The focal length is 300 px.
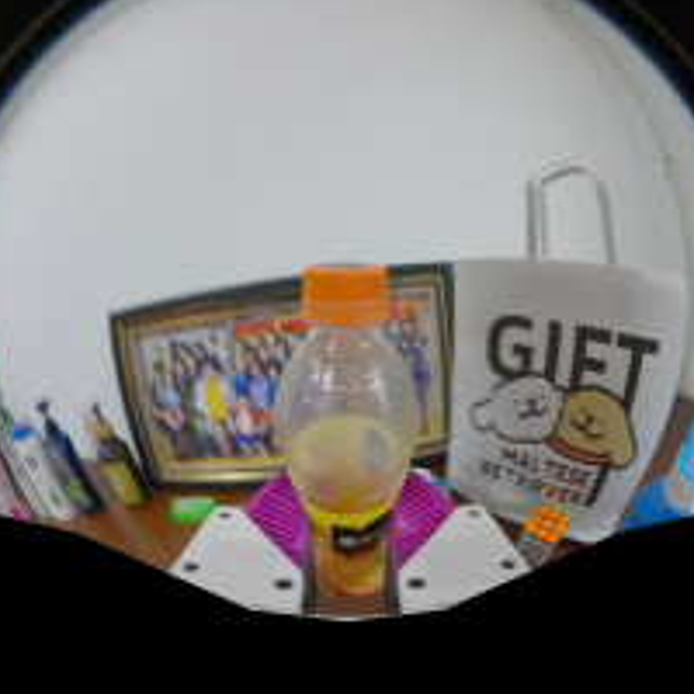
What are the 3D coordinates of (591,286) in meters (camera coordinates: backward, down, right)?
(-0.222, -0.060, 0.244)

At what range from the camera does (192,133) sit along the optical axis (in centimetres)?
44.1

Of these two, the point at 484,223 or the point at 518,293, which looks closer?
the point at 518,293

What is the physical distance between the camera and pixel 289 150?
478 millimetres

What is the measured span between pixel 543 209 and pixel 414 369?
0.329 meters

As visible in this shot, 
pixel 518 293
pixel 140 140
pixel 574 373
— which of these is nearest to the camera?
pixel 574 373

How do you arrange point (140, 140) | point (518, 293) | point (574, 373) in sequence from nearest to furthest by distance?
point (574, 373)
point (518, 293)
point (140, 140)

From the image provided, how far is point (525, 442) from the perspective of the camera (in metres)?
0.315

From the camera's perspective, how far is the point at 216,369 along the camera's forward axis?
0.471 m

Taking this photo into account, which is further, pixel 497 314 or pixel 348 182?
pixel 348 182

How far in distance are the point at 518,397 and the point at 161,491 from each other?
0.635 meters

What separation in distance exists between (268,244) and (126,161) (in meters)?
0.423

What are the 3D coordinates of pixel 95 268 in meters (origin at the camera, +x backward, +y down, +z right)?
(-0.456, -0.165, -0.537)

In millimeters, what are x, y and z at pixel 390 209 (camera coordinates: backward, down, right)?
(-522, -256, 81)

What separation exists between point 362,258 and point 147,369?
444 mm

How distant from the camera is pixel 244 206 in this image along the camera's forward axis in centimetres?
48.9

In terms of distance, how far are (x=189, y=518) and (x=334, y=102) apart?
2.682ft

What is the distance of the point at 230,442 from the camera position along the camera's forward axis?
48.1cm

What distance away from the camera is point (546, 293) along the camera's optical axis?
267 mm

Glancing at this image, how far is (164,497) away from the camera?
17.69 inches

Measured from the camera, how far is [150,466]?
1.511 ft

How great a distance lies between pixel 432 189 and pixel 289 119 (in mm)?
317

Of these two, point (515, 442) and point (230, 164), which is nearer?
point (515, 442)
